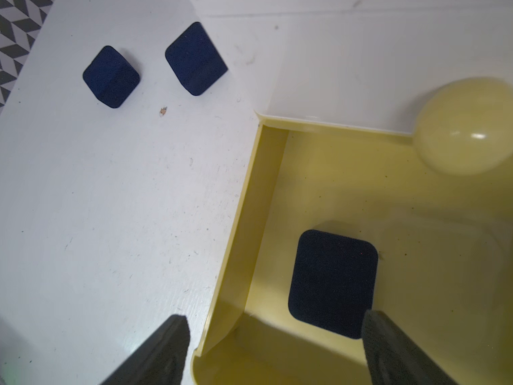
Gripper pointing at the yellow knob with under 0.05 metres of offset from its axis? no
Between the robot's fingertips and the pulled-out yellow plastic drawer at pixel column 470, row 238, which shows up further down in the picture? the robot's fingertips
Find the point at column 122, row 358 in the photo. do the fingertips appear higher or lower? higher
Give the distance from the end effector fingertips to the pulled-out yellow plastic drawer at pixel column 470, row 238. 0.151 metres
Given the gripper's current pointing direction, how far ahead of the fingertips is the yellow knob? 0.008 metres
